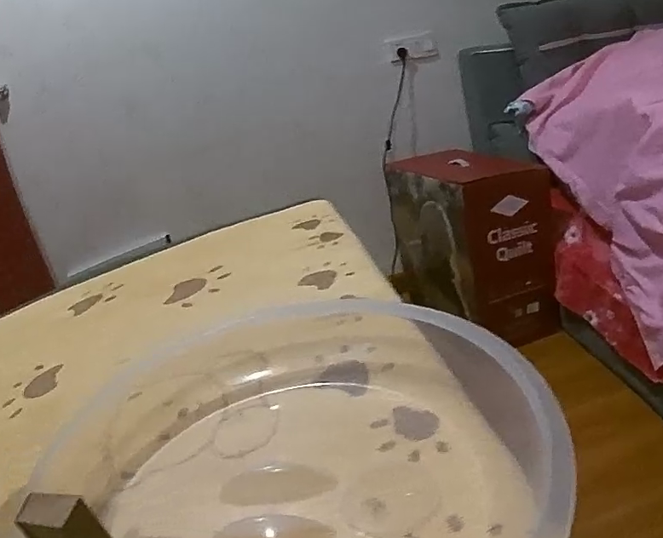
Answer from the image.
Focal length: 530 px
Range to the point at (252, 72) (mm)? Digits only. 1658
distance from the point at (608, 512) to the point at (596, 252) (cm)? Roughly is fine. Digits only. 66
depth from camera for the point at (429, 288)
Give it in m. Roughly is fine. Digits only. 1.66
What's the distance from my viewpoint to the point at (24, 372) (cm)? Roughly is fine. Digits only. 39
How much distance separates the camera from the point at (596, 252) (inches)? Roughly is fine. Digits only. 48
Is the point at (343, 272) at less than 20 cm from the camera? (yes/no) No
